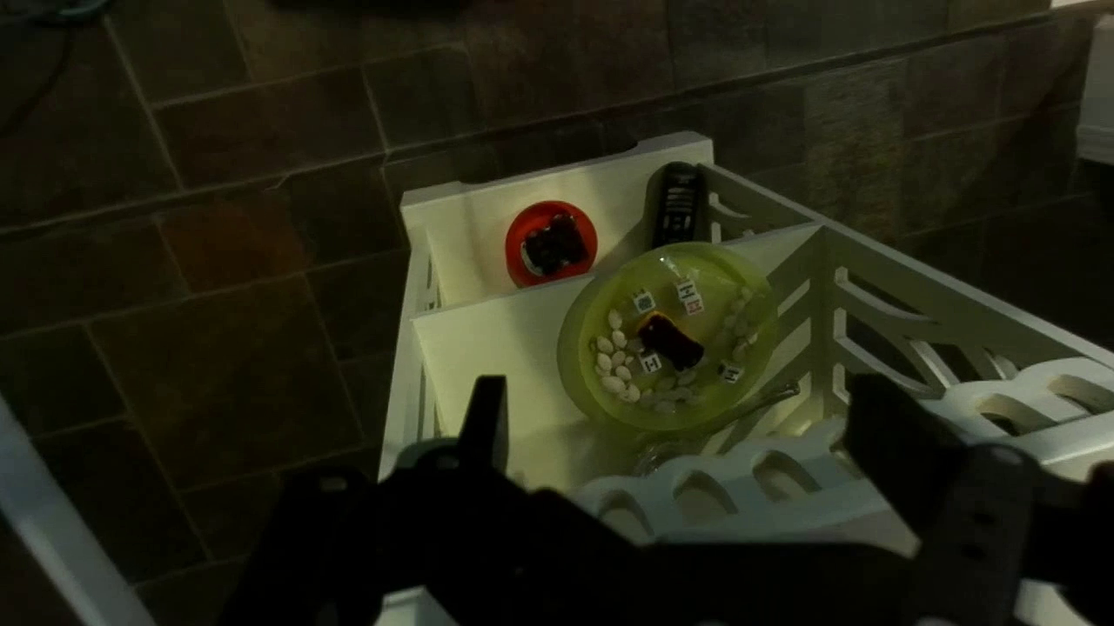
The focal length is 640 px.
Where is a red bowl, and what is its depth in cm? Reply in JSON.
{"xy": [545, 215], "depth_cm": 80.5}
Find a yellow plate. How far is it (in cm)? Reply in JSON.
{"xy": [710, 322], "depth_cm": 56.6}
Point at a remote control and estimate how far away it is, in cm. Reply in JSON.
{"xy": [676, 204], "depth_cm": 82.0}
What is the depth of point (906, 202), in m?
1.00
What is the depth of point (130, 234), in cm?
90.2
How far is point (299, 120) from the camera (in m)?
0.94
